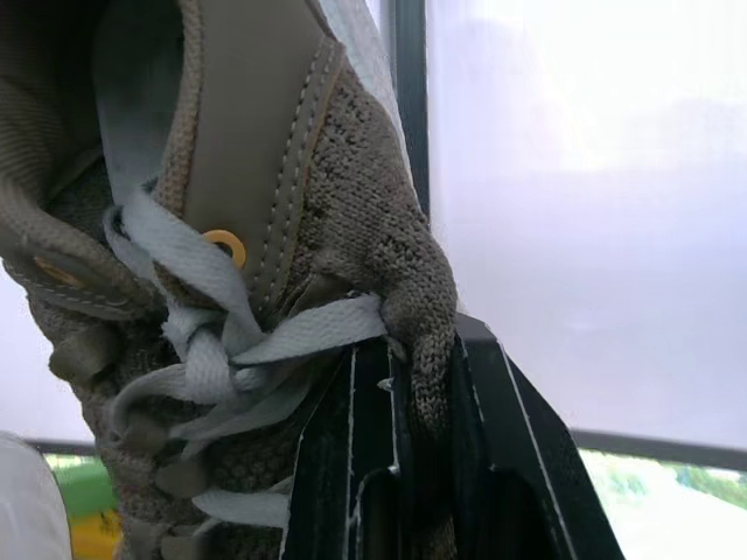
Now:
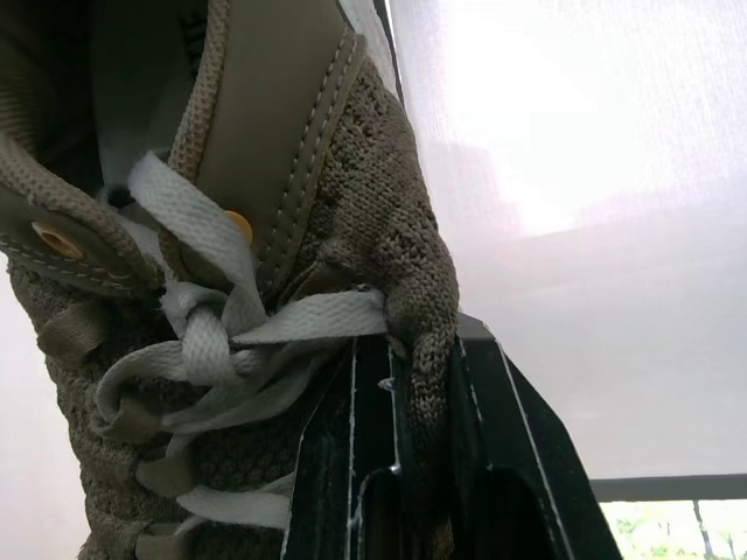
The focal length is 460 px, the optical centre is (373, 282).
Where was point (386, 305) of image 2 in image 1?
moved
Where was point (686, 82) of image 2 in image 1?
[711, 68]
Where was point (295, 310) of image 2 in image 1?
moved
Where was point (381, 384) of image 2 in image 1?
on the gripper
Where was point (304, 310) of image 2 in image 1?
moved
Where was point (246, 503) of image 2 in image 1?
moved
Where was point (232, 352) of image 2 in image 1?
moved
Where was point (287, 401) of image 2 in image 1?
on the gripper
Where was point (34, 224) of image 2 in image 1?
on the gripper
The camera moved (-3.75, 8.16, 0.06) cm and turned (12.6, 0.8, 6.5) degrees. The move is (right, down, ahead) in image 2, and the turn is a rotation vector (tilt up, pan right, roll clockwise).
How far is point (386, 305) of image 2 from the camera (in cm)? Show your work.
In image 1: it moved, so can't triangulate
Estimated depth ≈ 7.8 cm
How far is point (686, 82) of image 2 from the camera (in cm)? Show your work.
In image 1: (711, 68)
Lens distortion: small
With the camera's turn undone = (711, 68) rotated by (-12.6, -0.8, -6.5) degrees = (657, 150)
Disparity in y = 150 - 82 = 68 px
Pixels from centre = 150 - 282 = -132 px
Depth = (focal length × move down - pixels from centre × move ahead) / disparity = (460 × 8.16 - (-132) × 0.06) / 68 = (3753.6 - (-7.92)) / 68 = 3761.52 / 68 = 55.3 cm
